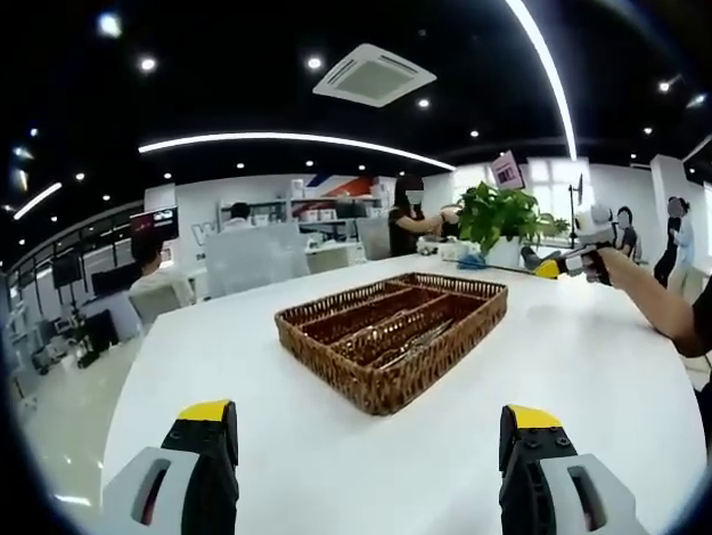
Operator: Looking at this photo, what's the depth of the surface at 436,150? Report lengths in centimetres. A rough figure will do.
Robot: The surface at 436,150 sits about 460 centimetres away.
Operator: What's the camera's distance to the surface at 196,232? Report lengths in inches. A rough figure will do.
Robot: It's roughly 175 inches from the lens.
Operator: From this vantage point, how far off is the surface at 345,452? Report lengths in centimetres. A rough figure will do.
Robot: Maybe 15 centimetres.
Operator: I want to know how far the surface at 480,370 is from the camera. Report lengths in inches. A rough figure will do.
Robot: I'd estimate 9 inches.
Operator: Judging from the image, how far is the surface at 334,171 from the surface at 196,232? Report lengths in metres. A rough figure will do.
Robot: Estimated: 3.58 metres.
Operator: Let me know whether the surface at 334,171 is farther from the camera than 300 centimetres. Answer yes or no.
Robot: Yes.
